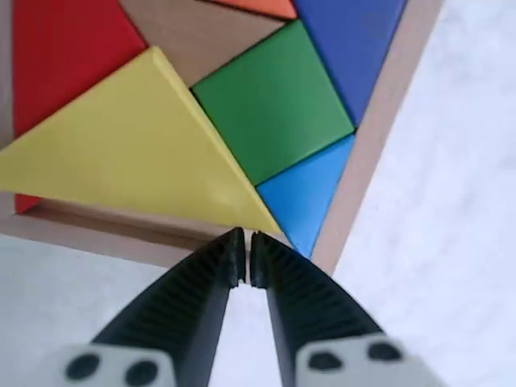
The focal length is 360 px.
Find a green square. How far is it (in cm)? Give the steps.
Position in the image: (271, 102)
Edge pixels: (222, 138), (326, 74)
Apparent size = sqrt((326 - 222)**2 + (138 - 74)**2) = 122 px
Real size ~ 3.5 cm
Depth = focal length * real size / apparent size = 360 * 3.5 / 122 = 10.3 cm
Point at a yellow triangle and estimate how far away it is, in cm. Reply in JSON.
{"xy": [135, 145], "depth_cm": 11.1}
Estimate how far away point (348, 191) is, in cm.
11.7
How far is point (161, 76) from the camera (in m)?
0.101
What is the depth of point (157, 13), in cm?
9.7
